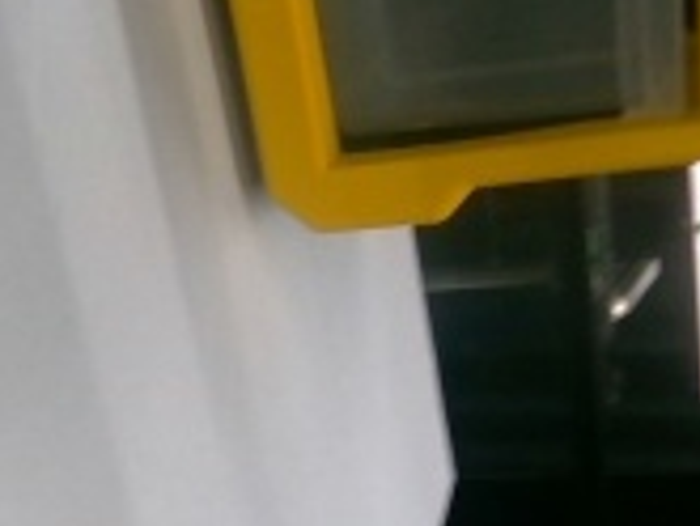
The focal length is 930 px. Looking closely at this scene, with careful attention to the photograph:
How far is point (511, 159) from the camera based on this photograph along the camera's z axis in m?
0.221

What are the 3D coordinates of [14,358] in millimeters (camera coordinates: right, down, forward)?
(-53, 15, 140)

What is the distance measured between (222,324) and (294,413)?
0.056 m

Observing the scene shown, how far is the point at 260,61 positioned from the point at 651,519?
121.6 cm

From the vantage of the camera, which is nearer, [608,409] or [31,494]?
[31,494]

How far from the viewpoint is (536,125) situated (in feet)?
0.737

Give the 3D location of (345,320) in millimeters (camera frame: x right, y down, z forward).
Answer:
(-3, 20, 327)

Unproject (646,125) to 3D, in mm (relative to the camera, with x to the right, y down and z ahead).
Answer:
(63, -30, 215)

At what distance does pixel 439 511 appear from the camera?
465 millimetres

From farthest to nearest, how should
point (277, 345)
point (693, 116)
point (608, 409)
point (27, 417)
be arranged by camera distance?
1. point (608, 409)
2. point (277, 345)
3. point (693, 116)
4. point (27, 417)

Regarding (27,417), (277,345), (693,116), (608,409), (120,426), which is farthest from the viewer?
(608,409)

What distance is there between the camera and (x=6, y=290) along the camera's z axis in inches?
5.49

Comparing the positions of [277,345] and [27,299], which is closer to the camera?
[27,299]

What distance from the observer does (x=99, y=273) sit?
0.550 ft

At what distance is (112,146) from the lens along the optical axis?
0.176 m

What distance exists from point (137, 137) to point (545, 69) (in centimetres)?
9.5

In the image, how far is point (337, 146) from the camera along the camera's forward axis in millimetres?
235

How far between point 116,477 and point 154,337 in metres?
0.032

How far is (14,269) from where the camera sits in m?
0.142

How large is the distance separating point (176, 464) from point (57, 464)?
0.045 m

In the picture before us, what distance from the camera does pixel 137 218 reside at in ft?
0.600

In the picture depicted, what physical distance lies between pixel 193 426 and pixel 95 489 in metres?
0.044

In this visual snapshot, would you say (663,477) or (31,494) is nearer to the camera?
(31,494)
